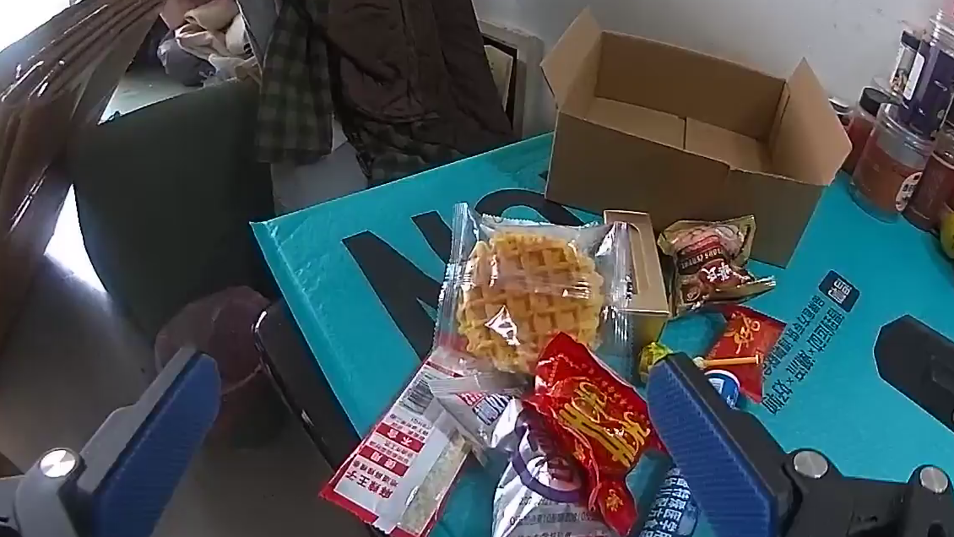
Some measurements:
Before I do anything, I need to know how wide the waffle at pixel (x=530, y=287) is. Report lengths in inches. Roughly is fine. about 3 inches
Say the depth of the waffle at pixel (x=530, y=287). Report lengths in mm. about 288 millimeters
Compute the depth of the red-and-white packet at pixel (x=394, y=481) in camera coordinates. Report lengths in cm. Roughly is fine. about 24 centimeters
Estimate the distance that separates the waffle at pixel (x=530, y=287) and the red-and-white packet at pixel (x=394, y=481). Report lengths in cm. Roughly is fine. about 13 centimeters
